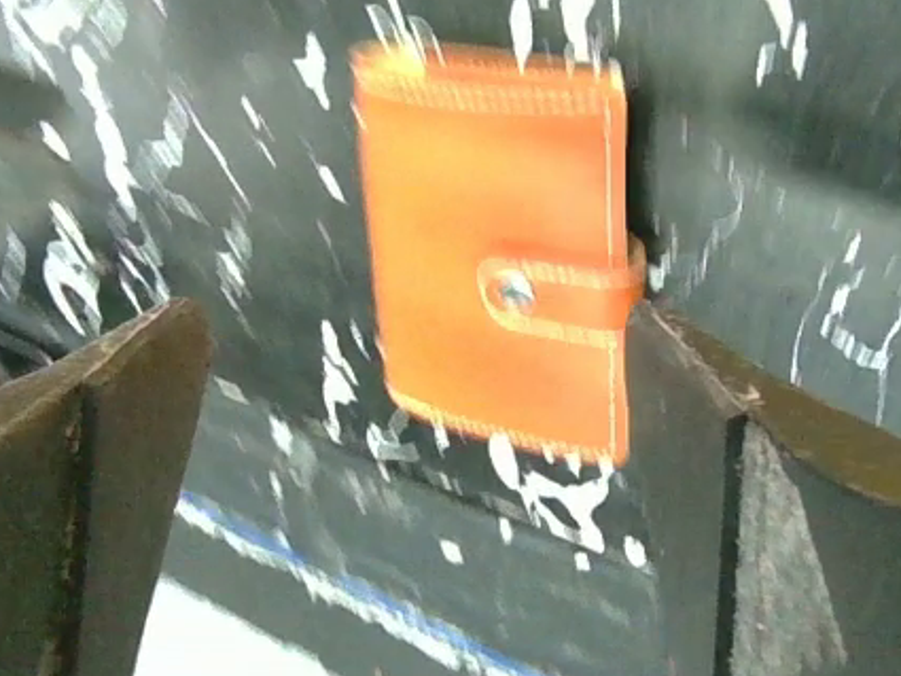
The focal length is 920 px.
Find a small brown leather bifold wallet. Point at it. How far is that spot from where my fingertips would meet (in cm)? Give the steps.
Where the fingertips would meet: at (408, 322), depth ≈ 14.9 cm
Small brown leather bifold wallet: at (503, 246), depth ≈ 23.0 cm
Forward = object depth - fingertip depth = 23.0 - 14.9 = 8.1 cm
Right of the fingertips ≈ 1.9 cm
Down from the fingertips ≈ -0.9 cm
Total distance = √(forward² + right² + down²) = √(8.1² + 1.9² + (-0.9)²) = 8.4 cm
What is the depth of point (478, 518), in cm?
30.6
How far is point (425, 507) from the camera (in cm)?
31.8
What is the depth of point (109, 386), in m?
0.110
